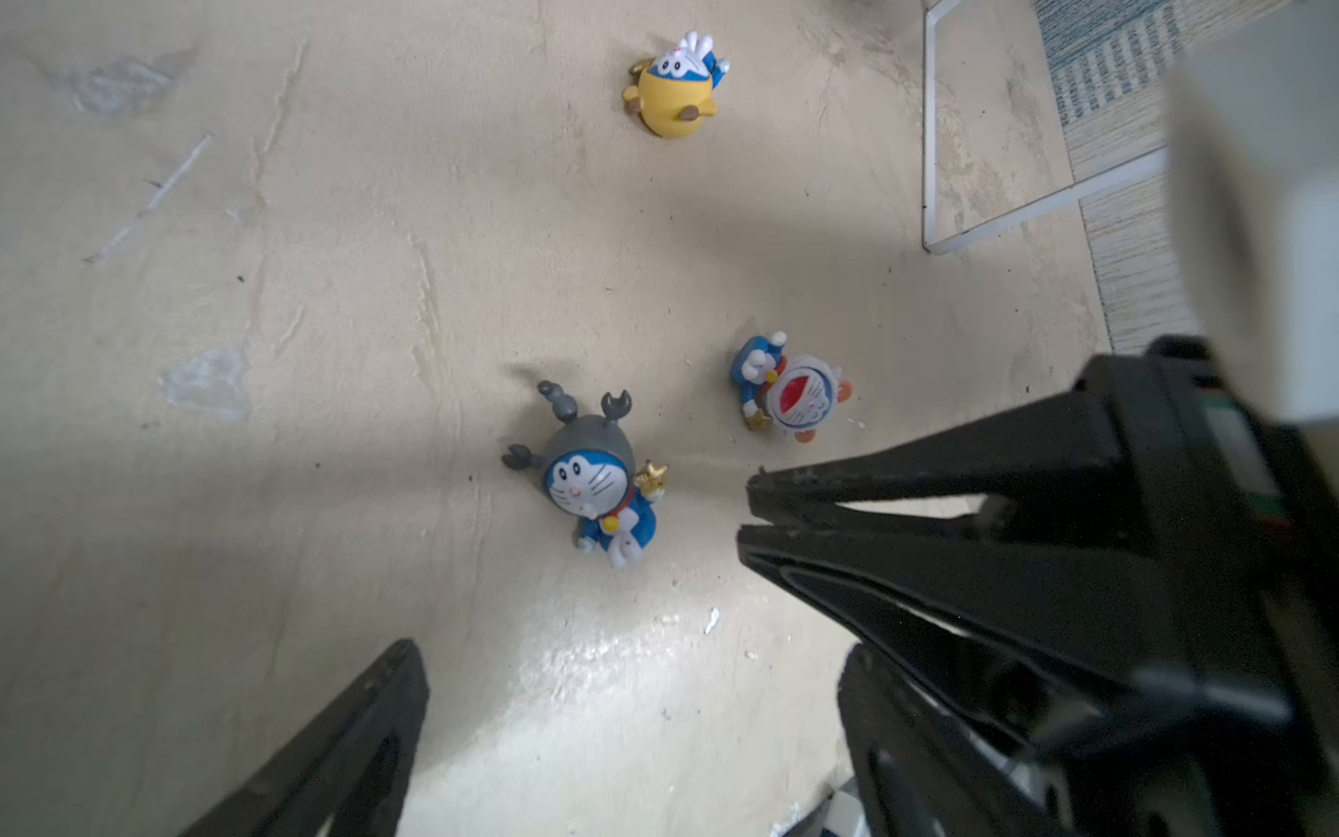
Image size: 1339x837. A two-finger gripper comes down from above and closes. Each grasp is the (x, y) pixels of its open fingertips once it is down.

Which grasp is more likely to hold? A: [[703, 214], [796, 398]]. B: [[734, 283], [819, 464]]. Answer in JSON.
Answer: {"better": "B", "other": "finger_hits_object"}

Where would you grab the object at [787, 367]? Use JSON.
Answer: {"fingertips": [[755, 312], [791, 458]]}

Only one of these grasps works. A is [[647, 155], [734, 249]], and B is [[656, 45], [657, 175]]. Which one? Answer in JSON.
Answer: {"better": "B", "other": "slips"}

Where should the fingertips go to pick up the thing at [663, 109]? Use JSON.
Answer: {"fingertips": [[614, 58], [702, 165]]}

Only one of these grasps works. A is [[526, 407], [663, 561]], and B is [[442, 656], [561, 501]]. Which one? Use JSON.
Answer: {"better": "A", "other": "finger_hits_object"}

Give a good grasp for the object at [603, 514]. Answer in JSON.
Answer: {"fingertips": [[554, 558], [640, 430]]}

